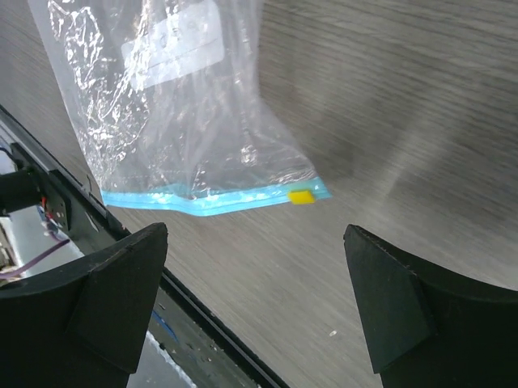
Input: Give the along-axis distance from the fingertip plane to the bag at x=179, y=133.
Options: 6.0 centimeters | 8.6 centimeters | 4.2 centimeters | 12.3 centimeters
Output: 12.3 centimeters
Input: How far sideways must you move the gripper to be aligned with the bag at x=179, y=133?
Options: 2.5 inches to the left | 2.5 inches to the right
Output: 2.5 inches to the left
